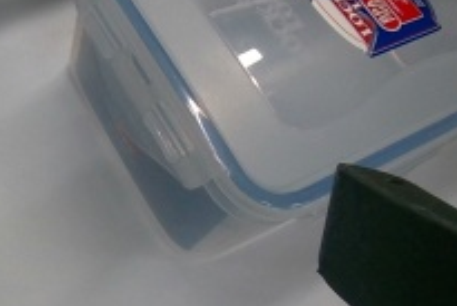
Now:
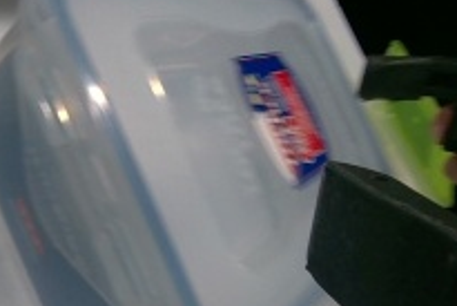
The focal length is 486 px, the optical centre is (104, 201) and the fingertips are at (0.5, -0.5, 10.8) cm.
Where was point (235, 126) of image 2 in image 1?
[287, 13]
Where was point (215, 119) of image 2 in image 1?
[265, 13]
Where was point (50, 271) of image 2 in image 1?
[143, 169]
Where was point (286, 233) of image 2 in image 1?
[358, 95]
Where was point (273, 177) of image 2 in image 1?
[343, 49]
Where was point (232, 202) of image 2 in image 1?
[288, 78]
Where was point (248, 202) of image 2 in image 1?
[308, 75]
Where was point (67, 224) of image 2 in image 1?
[137, 125]
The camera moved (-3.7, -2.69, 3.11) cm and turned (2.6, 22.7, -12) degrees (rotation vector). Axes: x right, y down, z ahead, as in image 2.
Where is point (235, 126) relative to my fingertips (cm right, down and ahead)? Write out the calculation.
Same point in image 1: (287, 13)
Lens distortion: small
Without the rotation = (287, 13) rotated by (-2.6, -22.7, 12) degrees = (116, 70)
Shift in x = 116 - 235 = -119 px
Pixels from centre = 116 - 104 = 12 px
Depth = (focal length * move right - pixels from centre * move ahead) / shift = (486 * (-3.7) - 12 * 3.11) / (-119) = (-1798.2 - 37.32) / (-119) = -1835.52 / (-119) = 15.4 cm
Right of the camera = (x - centre x) * depth / focal length = (235 - 104) * 15.4 / 486 = 4.2 cm
Down from the camera = (y - centre y) * depth / focal length = (126 - 201) * 15.4 / 486 = -2.4 cm
Offset = (right, down, depth) - fingertips = (4.2, -2.4, 15.4) - (0.5, -0.5, 10.8) = (3.7, -1.9, 4.6) cm
If I closed now, would that point be between the fingertips? no
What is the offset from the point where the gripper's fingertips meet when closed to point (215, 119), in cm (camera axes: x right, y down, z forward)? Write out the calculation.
Same point in image 1: (265, 13)
Lens distortion: small
Without the rotation = (265, 13) rotated by (-2.6, -22.7, 12) degrees = (98, 64)
Shift in x = 98 - 215 = -117 px
Pixels from centre = 98 - 104 = -6 px
Depth = (focal length * move right - pixels from centre * move ahead) / shift = (486 * (-3.7) - (-6) * 3.11) / (-117) = (-1798.2 - (-18.66)) / (-117) = -1779.54 / (-117) = 15.2 cm
Right of the camera = (x - centre x) * depth / focal length = (215 - 104) * 15.2 / 486 = 3.5 cm
Down from the camera = (y - centre y) * depth / focal length = (119 - 201) * 15.2 / 486 = -2.6 cm
Offset = (right, down, depth) - fingertips = (3.5, -2.6, 15.2) - (0.5, -0.5, 10.8) = (3.0, -2.1, 4.4) cm
If I closed now, would that point be between the fingertips? no
